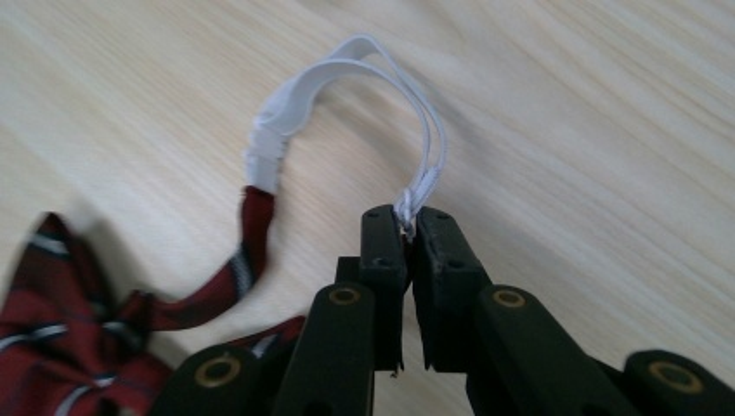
Query: What distance is there between point (439, 281) and point (285, 115)? I need it in cm. Number only.
Result: 9.3
Query: What distance is there between point (167, 238) and point (586, 156)? I need it in cm. Number only.
Result: 15.8
Query: What distance is there between point (467, 163) and point (494, 207)? I need it in cm. Number only.
Result: 1.9
Query: Please report the distance between the lens and point (285, 115). I need it in cm. Number only.
Result: 13.9
